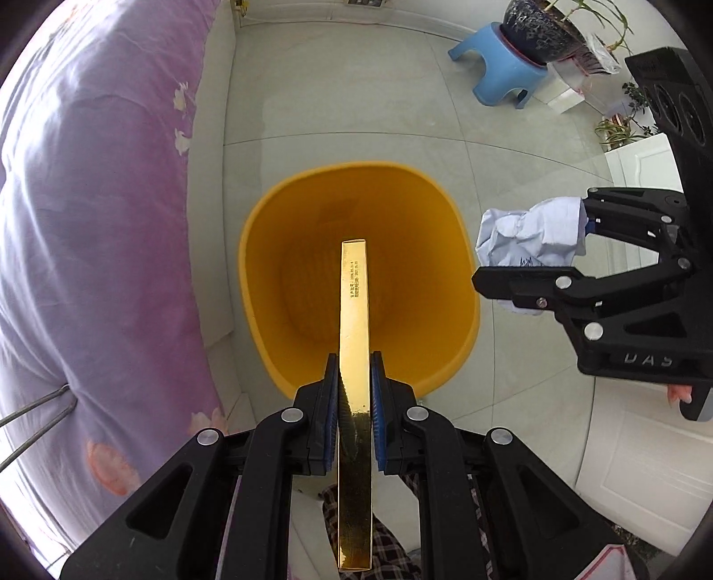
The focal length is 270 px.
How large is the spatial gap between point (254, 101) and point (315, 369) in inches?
26.35

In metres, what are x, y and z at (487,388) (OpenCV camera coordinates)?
(0.379, 0.273, 0.689)

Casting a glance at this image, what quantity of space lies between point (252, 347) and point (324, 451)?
553 millimetres

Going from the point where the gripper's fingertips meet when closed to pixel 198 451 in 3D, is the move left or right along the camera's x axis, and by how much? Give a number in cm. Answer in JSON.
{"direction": "left", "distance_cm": 4.3}

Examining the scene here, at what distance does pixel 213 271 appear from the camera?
471 mm

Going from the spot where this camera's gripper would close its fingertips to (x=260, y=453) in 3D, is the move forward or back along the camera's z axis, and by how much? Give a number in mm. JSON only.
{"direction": "back", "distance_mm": 71}

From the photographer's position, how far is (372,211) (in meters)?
0.34

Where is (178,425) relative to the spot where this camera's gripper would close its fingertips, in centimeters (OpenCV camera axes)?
(-12.9, 6.1, 2.2)

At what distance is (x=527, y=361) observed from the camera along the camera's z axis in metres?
0.72

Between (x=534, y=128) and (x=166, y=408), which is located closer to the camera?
(x=166, y=408)

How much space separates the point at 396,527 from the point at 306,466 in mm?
947

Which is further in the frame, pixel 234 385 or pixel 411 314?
pixel 234 385

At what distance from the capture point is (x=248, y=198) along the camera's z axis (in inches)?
22.09

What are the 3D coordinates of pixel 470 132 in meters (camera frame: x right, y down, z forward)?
(0.347, -0.484, 0.668)

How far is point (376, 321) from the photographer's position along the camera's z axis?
446 millimetres

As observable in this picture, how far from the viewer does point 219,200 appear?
526 millimetres

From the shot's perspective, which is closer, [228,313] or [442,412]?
[228,313]

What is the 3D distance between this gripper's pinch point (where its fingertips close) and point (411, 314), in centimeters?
26.0

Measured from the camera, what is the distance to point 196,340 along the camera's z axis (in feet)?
0.68

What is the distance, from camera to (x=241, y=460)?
0.204ft

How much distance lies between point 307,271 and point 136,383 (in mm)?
319

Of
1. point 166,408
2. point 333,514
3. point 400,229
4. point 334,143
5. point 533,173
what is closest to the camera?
point 166,408

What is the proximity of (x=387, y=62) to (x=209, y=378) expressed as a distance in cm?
91.4

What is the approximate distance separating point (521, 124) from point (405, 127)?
50.3 cm

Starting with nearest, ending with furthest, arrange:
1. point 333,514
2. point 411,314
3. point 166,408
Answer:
point 166,408 < point 411,314 < point 333,514

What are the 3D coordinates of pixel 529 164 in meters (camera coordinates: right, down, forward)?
(0.588, -0.435, 0.716)

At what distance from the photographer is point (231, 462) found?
61mm
